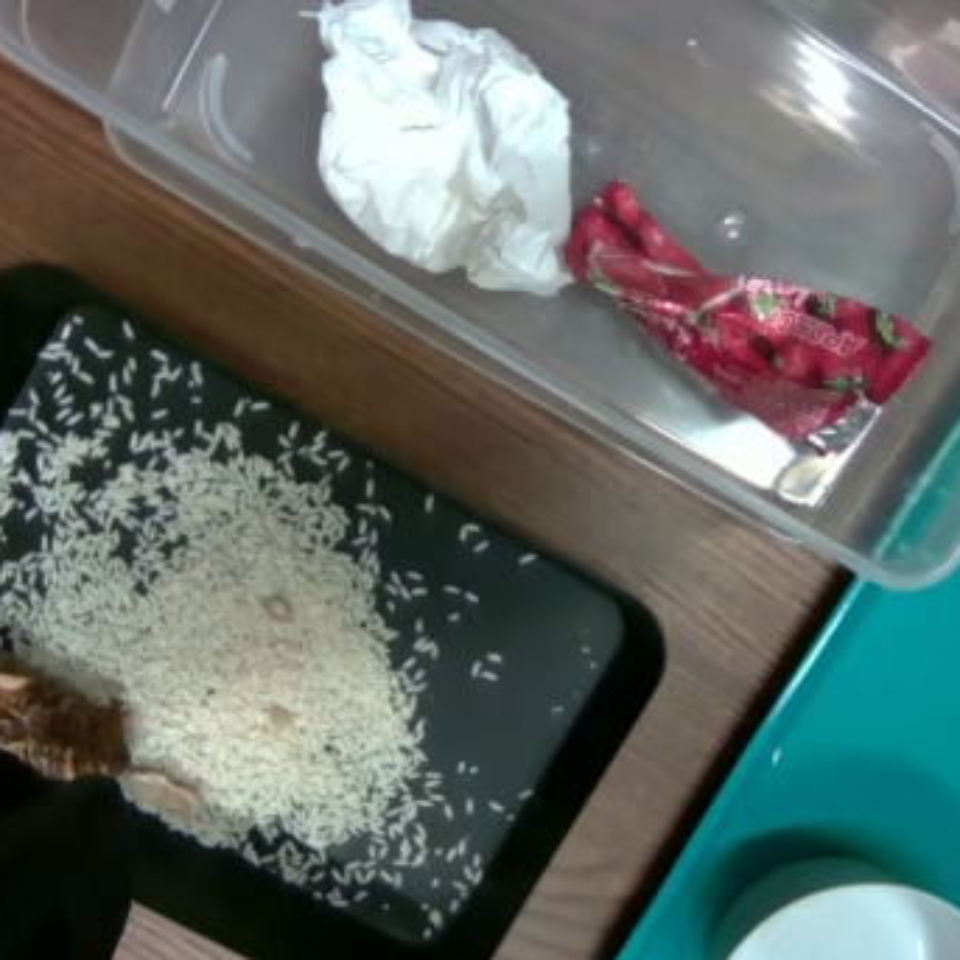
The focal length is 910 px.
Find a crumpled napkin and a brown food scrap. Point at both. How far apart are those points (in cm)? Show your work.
Crumpled napkin: at (435, 141), depth: about 30.4 cm
Brown food scrap: at (40, 712), depth: about 33.3 cm
Gap across the image: about 24.9 cm
Depth gap = 33.3 - 30.4 = 2.9 cm
Straight-line distance = sqrt(gap across the image^2 + depth gap^2) = sqrt(24.9^2 + 2.9^2) = 25.1 cm
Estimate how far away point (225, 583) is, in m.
0.35
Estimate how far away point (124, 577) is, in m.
0.35
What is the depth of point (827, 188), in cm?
35.3
